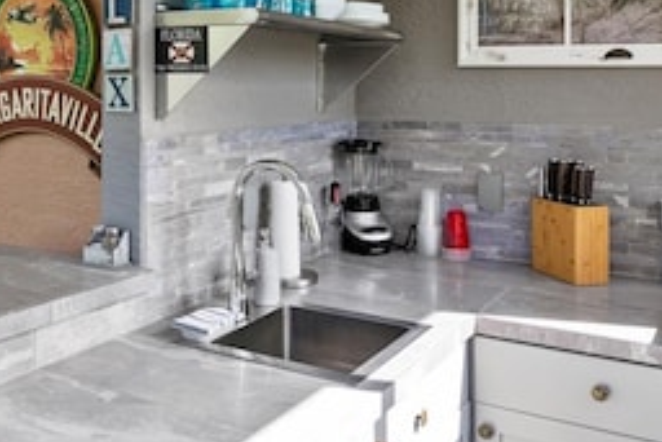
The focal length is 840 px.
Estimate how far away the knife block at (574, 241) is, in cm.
236.3
